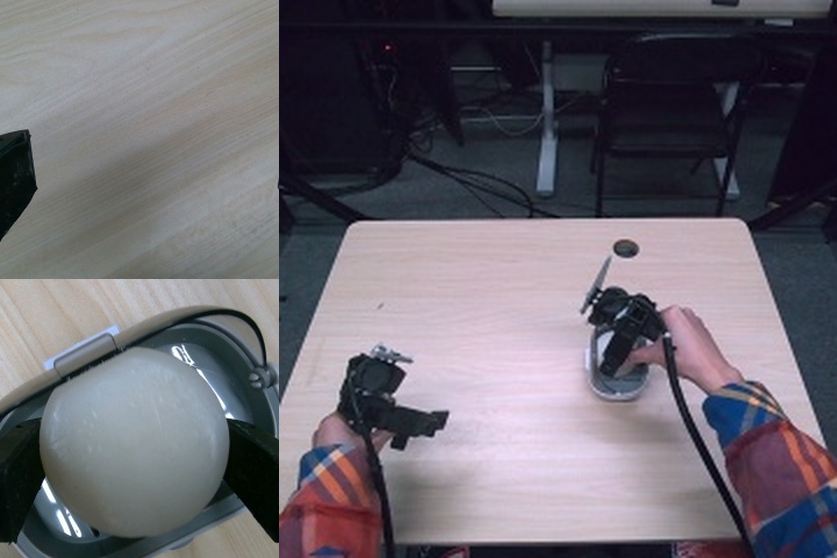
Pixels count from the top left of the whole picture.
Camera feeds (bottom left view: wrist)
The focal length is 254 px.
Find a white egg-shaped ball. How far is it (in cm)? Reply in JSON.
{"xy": [134, 440], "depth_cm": 7.3}
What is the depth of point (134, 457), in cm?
7.3
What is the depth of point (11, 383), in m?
0.144
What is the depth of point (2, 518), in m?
0.068
